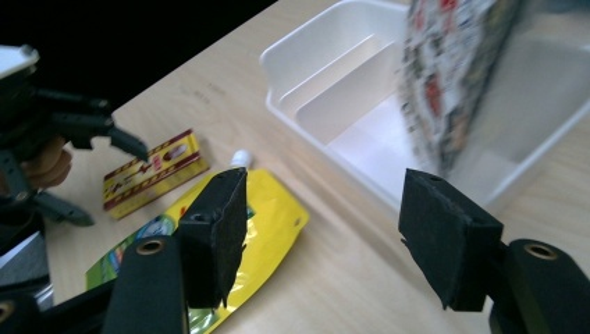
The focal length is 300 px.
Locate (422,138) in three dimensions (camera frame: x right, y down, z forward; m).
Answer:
(0.100, -0.022, 0.236)

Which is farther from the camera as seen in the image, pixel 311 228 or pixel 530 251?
pixel 311 228

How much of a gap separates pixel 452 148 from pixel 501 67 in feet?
0.174

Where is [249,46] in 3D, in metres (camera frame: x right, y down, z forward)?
(-0.077, -0.205, 0.514)

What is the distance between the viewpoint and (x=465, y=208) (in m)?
0.073

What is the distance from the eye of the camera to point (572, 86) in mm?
204

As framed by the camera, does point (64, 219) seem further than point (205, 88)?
No

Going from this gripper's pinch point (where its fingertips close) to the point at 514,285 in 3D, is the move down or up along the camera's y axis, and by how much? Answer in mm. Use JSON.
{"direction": "down", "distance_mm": 17}

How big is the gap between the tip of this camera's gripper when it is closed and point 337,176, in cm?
18.1

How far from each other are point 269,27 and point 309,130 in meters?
0.335

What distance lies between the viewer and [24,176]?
0.234 metres

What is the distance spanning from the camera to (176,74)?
534mm

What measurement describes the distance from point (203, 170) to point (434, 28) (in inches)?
10.59

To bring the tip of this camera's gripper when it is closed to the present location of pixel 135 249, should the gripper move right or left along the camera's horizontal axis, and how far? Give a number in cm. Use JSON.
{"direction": "left", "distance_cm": 4.3}

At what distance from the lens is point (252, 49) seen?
506mm

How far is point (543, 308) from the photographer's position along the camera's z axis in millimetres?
50

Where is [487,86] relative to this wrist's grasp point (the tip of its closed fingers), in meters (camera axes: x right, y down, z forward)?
(0.088, -0.047, 0.038)

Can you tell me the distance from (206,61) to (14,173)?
358mm

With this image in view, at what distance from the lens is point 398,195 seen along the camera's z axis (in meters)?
0.260

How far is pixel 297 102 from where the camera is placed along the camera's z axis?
0.292 metres

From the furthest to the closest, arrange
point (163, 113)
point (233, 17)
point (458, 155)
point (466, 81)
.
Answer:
point (233, 17)
point (163, 113)
point (458, 155)
point (466, 81)

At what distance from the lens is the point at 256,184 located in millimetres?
300

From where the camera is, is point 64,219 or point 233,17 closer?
point 64,219

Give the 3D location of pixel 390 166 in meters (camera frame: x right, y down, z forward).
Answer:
(0.089, -0.001, 0.281)

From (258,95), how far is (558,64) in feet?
1.031

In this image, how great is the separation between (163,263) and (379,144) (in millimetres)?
268

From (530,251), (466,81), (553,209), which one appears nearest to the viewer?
(530,251)
